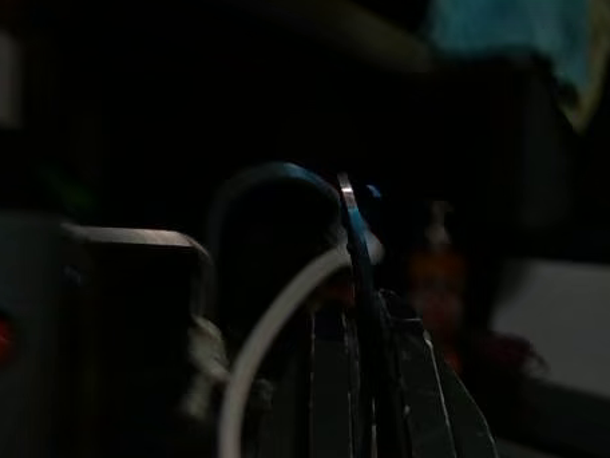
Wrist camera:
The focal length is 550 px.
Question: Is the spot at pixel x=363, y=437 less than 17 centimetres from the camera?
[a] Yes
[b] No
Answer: a

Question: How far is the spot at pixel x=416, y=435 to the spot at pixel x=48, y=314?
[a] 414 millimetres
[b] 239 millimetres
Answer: a

